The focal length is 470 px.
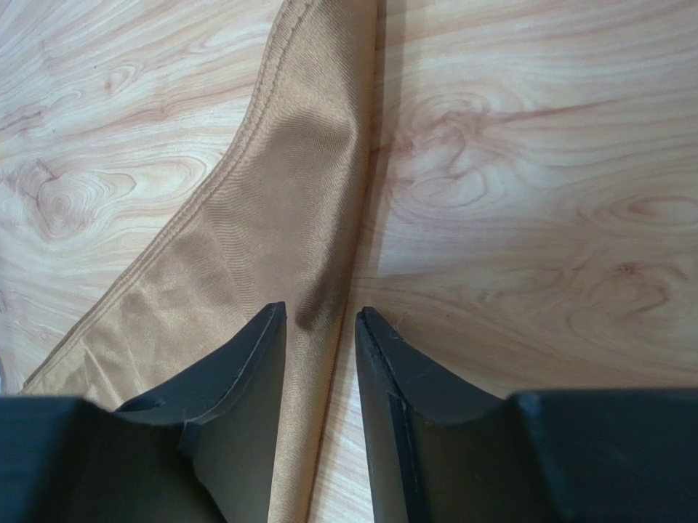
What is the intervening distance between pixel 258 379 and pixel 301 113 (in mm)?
92

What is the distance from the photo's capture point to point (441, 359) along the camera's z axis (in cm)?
13.8

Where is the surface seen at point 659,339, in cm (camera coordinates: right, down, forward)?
(6.7, 1.7, 10.4)

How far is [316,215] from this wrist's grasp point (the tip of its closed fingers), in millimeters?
32

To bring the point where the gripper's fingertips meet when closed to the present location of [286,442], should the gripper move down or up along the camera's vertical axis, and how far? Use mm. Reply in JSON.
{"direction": "down", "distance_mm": 52}

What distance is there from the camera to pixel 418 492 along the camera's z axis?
0.062 metres

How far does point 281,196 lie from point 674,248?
0.114m

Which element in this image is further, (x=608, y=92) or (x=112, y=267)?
(x=112, y=267)

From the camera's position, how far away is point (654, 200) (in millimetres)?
100

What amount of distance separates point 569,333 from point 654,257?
25mm

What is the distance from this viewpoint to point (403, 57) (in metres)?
0.130

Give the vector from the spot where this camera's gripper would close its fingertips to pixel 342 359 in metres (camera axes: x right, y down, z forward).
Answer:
(0.006, 0.017, 0.013)

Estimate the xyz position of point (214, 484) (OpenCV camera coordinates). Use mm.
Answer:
(-17, 29, 60)

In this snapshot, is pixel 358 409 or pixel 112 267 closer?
pixel 358 409

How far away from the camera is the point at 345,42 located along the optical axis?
0.438 feet

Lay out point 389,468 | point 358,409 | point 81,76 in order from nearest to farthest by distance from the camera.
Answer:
1. point 389,468
2. point 358,409
3. point 81,76

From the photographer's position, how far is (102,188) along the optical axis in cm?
25.8

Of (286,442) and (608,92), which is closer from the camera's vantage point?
(608,92)

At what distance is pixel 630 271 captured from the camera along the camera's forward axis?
10.5 cm

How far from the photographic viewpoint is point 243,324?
0.193m

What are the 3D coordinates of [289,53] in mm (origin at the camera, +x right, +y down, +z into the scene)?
(-19, -66, 148)

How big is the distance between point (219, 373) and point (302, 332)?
0.257 feet

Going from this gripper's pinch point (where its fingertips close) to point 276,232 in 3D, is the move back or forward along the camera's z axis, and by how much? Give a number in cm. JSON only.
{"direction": "forward", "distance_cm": 2.0}

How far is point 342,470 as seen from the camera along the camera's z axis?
172mm

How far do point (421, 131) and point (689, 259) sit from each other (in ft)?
0.226

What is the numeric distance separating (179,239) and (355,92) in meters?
0.120

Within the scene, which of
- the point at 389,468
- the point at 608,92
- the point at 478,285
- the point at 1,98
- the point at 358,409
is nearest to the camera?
the point at 389,468
